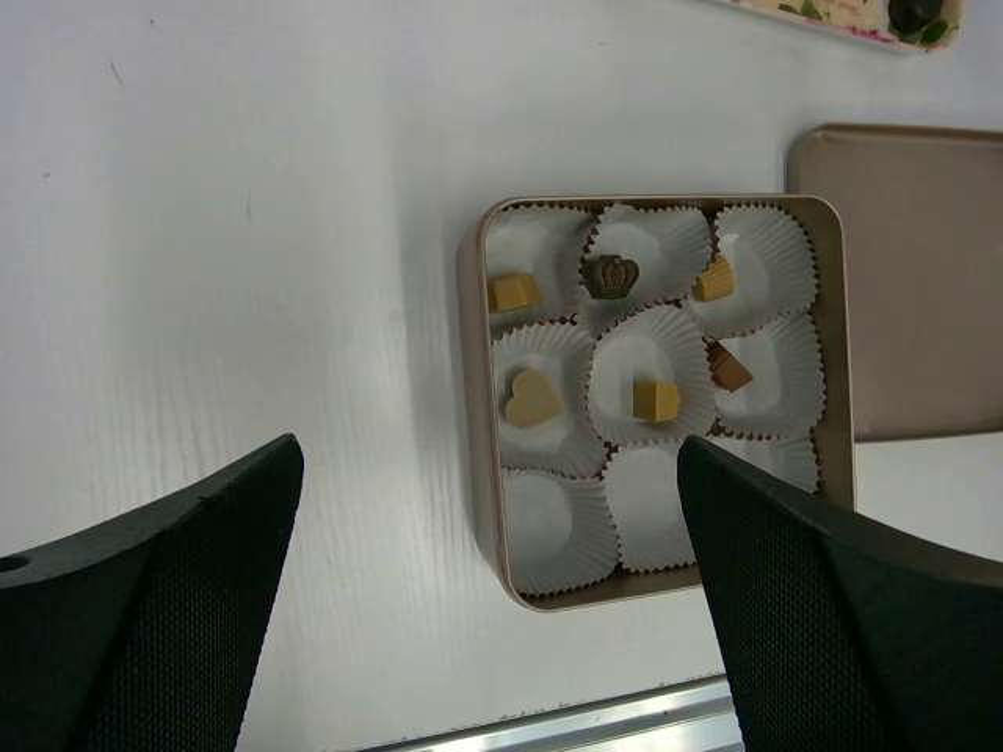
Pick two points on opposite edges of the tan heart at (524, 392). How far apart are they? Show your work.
Real span ≈ 2.8 cm
Opposite edges: (516, 375), (540, 424)
Span in the image = √((540 − 516)² + (424 − 375)²) = 55 px
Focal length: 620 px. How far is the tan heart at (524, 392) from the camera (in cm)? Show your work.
Depth = focal length × real span / span in the image = 620 × 2.8 / 55 = 31.6 cm
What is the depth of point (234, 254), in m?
0.287
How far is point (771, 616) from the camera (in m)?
0.101
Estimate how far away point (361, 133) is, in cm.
29.9
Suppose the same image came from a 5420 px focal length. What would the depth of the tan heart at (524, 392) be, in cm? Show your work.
Depth = focal length × real span / span in the image = 5420 × 2.8 / 55 = 275.9 cm
